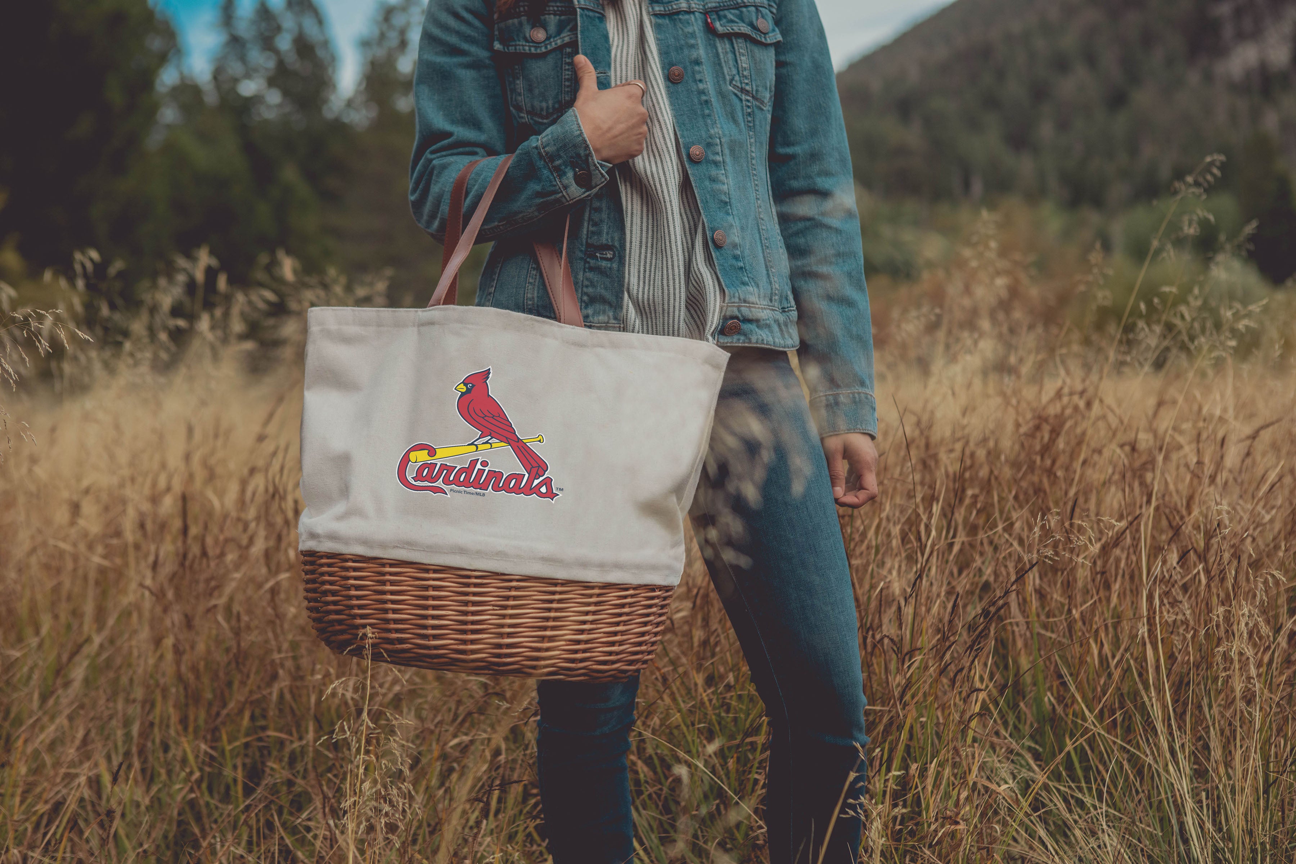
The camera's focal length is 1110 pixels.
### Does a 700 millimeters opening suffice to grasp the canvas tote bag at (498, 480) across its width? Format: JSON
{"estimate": true}

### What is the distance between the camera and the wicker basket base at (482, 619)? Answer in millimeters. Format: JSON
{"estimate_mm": 1235}

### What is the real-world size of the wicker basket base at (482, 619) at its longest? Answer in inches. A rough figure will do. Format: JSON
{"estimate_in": 16}

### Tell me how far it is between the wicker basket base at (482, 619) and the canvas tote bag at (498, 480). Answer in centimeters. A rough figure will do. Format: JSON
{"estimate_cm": 16}

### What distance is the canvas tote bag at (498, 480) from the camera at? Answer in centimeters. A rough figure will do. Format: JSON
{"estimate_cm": 125}

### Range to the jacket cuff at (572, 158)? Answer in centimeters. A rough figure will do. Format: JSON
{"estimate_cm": 133}

